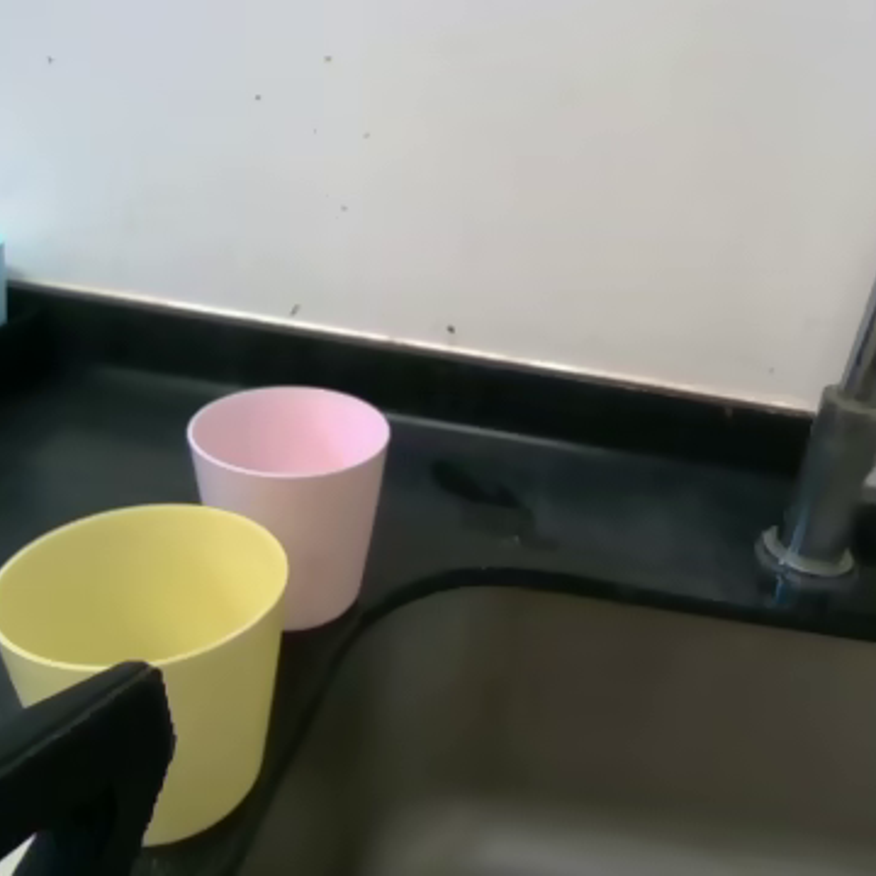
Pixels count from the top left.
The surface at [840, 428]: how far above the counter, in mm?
83 mm
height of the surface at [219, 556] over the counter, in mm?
68 mm
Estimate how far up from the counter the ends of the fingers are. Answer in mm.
167 mm
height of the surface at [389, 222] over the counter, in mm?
118 mm
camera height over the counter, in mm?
244 mm
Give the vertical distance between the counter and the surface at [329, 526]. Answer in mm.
55 mm
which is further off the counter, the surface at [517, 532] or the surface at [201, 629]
the surface at [201, 629]
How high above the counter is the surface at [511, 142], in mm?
172 mm
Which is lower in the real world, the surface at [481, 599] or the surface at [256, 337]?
the surface at [481, 599]
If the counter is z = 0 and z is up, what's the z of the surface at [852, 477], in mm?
59 mm
